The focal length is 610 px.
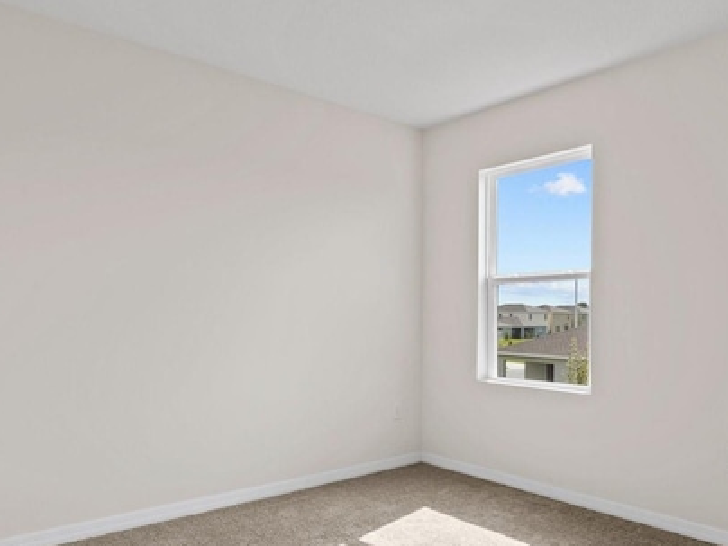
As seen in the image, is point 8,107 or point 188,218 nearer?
point 8,107

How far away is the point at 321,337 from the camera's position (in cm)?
401

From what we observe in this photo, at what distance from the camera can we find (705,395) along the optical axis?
299cm

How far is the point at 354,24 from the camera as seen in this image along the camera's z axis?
3039 mm

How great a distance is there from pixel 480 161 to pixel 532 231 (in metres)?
0.62

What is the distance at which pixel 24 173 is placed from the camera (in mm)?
2923

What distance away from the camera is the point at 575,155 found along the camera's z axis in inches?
146

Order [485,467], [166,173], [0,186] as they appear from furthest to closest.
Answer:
[485,467] > [166,173] > [0,186]

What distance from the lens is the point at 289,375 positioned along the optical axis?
383cm

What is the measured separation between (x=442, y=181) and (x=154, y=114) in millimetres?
2058

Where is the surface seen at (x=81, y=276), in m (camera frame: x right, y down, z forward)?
(-1.39, 0.02, 3.06)

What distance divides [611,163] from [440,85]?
1.11 meters

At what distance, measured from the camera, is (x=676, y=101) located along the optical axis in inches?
126

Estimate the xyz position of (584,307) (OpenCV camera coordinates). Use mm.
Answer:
(1341, 212, 3668)

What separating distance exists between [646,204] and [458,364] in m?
1.67

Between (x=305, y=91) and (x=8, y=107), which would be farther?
(x=305, y=91)

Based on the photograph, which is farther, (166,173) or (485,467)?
(485,467)

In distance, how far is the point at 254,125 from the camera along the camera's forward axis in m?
3.74

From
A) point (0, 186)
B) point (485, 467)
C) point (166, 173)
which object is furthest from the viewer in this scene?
point (485, 467)

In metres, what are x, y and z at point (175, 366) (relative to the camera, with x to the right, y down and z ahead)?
(-1.03, 0.52, 3.34)

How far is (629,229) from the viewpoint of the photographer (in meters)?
3.37

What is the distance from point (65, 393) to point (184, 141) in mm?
1466

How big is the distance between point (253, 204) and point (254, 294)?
0.54 m
